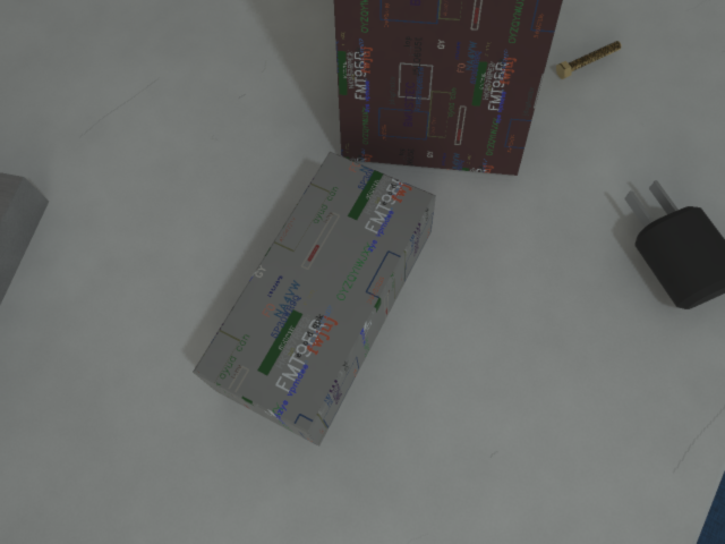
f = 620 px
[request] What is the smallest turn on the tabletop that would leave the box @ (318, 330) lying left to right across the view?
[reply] Around 63 degrees
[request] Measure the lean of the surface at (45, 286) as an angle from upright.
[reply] Around 90 degrees
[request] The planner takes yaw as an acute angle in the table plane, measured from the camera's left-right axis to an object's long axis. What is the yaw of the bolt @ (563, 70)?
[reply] Around 27 degrees
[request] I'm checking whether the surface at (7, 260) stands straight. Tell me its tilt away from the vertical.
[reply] Around 0 degrees
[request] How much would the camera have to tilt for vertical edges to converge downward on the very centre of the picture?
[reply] Around 23 degrees
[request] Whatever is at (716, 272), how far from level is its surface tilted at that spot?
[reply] Around 0 degrees
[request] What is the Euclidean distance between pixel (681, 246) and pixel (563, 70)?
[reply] Around 11.2 centimetres
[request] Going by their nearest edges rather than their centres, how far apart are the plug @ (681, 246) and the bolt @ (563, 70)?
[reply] Around 7.3 centimetres
